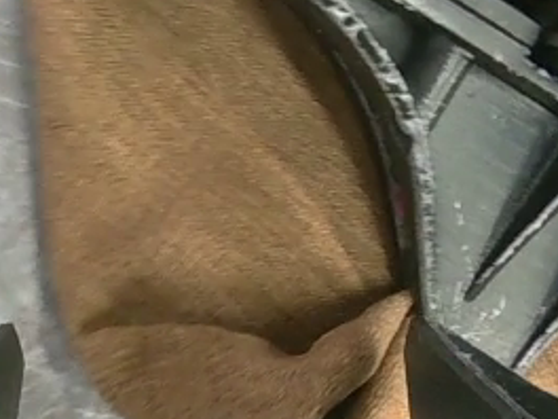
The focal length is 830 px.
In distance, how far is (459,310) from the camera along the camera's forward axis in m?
0.20

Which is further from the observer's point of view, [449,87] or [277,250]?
[277,250]

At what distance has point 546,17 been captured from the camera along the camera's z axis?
0.546 ft

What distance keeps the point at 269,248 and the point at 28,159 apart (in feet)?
0.20

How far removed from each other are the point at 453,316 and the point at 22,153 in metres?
0.11

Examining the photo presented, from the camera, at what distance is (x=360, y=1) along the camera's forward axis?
16.6 cm

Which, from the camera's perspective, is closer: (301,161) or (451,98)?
(451,98)

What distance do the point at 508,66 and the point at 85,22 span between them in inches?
3.65

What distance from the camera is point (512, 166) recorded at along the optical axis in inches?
7.36

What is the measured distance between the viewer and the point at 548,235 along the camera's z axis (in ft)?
0.63

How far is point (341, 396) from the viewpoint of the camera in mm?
184

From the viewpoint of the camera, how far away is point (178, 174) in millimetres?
194

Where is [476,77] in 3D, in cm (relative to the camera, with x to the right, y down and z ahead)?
(4.1, -2.7, 17.8)

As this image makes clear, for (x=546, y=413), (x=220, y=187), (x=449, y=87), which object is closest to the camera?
(x=546, y=413)

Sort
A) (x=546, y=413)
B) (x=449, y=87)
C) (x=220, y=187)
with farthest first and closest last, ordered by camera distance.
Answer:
(x=220, y=187) > (x=449, y=87) > (x=546, y=413)

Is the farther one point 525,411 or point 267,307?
point 267,307

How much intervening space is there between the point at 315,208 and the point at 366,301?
0.087 feet

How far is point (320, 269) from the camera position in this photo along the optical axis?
0.20 m

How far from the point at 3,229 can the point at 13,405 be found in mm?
47

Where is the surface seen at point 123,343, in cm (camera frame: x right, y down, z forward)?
(-3.4, 2.9, 17.9)

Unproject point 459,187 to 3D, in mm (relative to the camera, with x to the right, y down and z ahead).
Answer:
(40, -5, 187)

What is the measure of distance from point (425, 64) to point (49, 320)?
0.10 metres

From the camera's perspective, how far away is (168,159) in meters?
0.19
